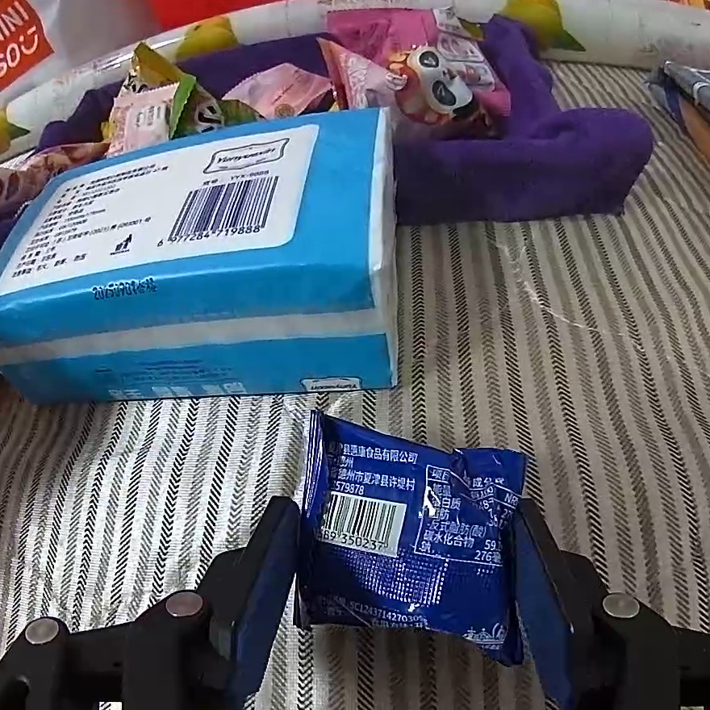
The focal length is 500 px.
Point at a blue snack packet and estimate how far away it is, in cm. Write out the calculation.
Pixel: (403, 534)
Endpoints: (302, 518), (510, 555)
Apparent span = √((510 - 302)² + (555 - 518)²) = 211 px
Real span ≈ 4.6 cm
Distance = focal length · real span / apparent span = 500 · 4.6 / 211 = 10.9 cm
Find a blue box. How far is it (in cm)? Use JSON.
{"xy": [229, 261], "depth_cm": 11.7}
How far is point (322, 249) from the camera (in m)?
0.117
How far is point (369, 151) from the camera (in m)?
0.139
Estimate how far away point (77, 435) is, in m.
0.160
